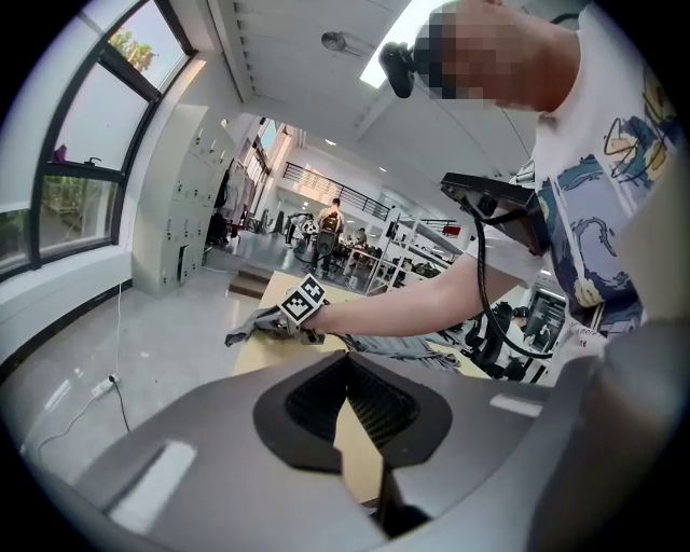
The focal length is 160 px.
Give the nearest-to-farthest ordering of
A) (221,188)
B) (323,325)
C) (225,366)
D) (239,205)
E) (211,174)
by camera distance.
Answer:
(323,325) < (225,366) < (211,174) < (221,188) < (239,205)

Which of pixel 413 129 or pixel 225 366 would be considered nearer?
pixel 225 366

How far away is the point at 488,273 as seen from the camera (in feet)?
0.757

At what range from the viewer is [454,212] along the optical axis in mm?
3274

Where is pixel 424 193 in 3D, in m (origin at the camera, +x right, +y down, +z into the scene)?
(1.684, -1.633, 2.986)

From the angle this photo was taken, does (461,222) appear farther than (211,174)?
Yes

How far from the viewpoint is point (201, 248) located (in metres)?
1.749

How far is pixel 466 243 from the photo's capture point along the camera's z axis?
3.494m

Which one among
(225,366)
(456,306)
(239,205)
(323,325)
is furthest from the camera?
(239,205)

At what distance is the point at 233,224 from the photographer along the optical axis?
2.864 m

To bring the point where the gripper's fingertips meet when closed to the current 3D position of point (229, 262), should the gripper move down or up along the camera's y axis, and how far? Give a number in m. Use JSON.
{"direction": "up", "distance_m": 0.210}

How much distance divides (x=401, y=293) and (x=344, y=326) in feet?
0.462

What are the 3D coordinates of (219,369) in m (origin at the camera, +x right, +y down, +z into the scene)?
(-0.881, 0.696, 0.889)

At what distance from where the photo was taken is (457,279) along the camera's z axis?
10.70 inches

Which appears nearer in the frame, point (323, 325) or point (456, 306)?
point (456, 306)

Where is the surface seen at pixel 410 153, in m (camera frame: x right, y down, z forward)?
(1.127, -1.993, 2.266)

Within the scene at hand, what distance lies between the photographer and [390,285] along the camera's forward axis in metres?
2.617

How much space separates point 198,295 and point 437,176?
4.122 meters

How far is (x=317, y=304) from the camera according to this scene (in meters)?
0.330

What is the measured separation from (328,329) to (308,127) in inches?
119.49

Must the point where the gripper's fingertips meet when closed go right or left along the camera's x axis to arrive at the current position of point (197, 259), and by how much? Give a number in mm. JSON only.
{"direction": "left", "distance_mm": 1927}

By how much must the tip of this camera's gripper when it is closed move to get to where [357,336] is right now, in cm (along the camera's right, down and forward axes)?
(4.2, 17.5, 43.6)

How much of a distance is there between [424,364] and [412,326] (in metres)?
0.347

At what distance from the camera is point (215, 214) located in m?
2.262

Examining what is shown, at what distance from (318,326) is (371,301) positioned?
0.427ft

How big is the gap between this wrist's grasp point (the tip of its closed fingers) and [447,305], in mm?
254

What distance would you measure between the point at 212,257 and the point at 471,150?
4159mm
